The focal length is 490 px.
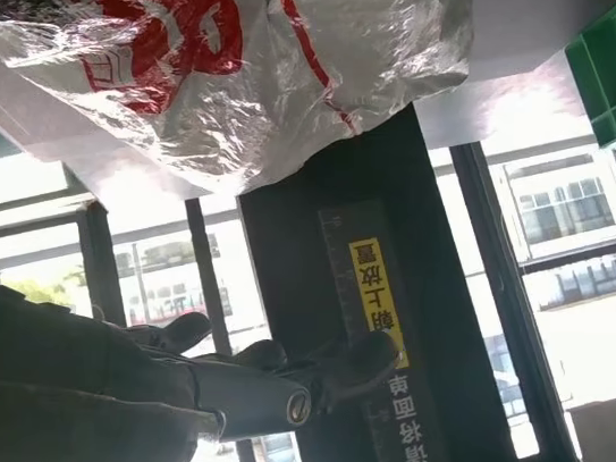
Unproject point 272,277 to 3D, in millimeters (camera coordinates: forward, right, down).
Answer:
(346, -26, 33)

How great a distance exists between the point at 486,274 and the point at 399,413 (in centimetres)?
328.8

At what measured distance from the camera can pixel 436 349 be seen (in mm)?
355

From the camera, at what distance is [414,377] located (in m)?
0.349

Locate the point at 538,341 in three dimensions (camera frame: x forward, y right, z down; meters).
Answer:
(3.216, 1.448, 0.697)

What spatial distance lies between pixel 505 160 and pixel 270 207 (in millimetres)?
3601

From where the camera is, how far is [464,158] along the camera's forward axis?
3.482 meters

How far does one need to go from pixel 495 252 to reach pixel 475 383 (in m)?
3.221

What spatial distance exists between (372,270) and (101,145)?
225 mm

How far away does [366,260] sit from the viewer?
35.7 centimetres

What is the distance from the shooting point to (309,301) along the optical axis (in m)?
0.347

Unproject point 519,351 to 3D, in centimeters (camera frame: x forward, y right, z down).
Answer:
(324.0, 134.0, 76.9)

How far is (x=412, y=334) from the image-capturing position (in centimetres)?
35.4

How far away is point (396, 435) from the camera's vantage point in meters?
0.341

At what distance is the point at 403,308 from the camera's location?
1.167ft

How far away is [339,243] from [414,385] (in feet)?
0.367

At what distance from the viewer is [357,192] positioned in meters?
0.365

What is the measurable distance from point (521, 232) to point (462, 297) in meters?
3.453
